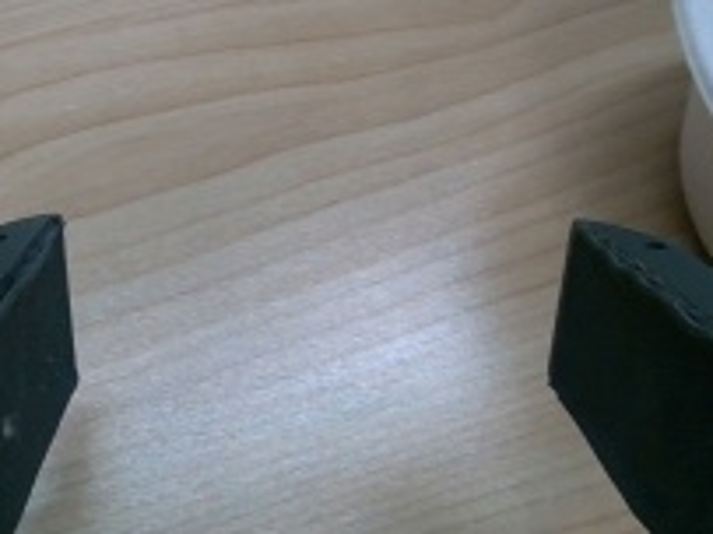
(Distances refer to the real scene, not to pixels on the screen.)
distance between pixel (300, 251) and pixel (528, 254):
5cm
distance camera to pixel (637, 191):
17cm
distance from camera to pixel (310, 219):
15cm
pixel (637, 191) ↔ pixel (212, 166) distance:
9cm
